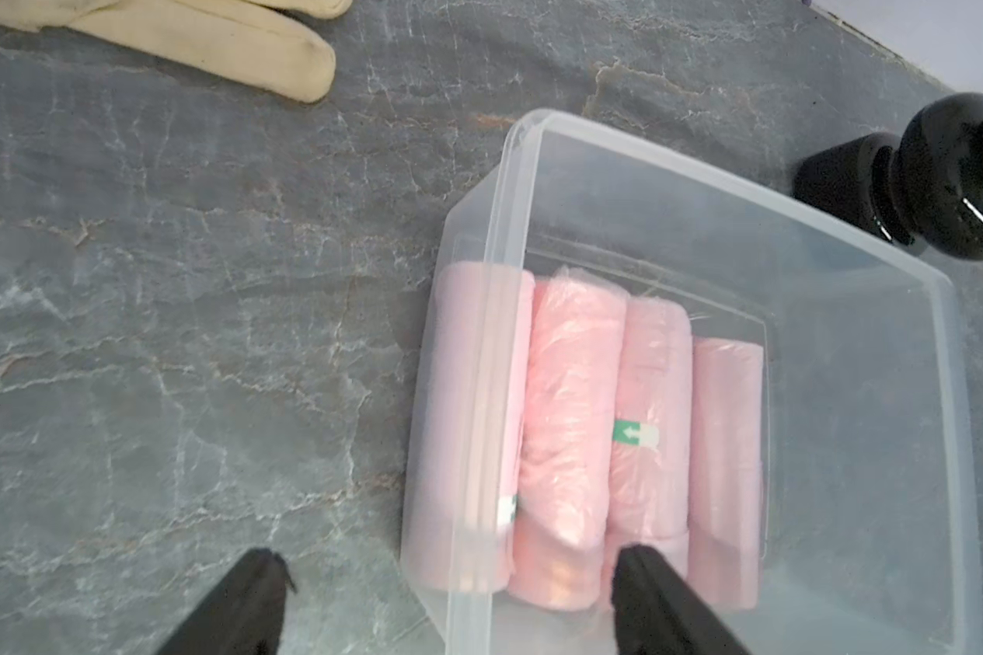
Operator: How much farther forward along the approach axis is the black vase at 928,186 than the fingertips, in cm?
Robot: 25.2 cm
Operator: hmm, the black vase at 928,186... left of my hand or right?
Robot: right
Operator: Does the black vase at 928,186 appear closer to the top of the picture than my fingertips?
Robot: yes
